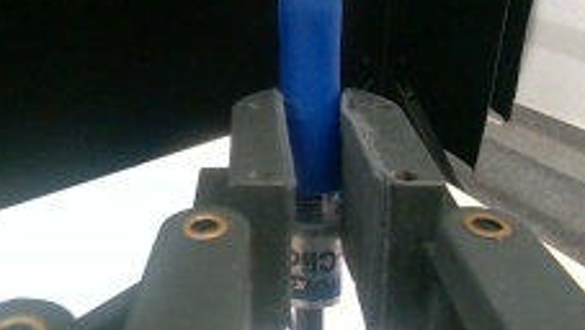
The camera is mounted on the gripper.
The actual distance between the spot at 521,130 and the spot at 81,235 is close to 5.5 ft.
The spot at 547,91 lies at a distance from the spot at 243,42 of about 3.3 ft.
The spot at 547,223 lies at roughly 4.9 ft from the camera.
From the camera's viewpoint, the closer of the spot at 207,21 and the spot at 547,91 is the spot at 207,21.
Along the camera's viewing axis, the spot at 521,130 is 6.0 ft out.
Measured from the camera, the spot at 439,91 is 4.4 ft away.
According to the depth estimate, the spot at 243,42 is 4.0 ft from the camera.
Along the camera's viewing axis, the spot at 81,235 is 1.3 ft out.
